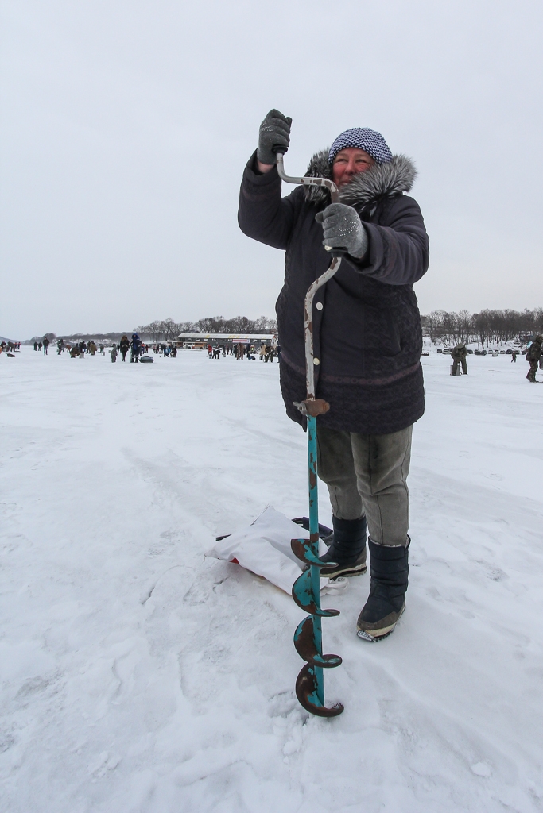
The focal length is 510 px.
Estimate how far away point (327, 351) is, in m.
1.562
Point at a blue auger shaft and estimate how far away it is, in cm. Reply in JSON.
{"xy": [314, 547], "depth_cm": 126.9}
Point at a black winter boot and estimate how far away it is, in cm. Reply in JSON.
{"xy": [384, 591], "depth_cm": 159.1}
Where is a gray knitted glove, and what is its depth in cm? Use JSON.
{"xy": [273, 136], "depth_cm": 136.6}
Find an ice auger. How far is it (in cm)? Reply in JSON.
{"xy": [304, 545], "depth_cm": 128.0}
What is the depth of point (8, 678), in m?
1.320
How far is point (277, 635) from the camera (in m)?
1.503
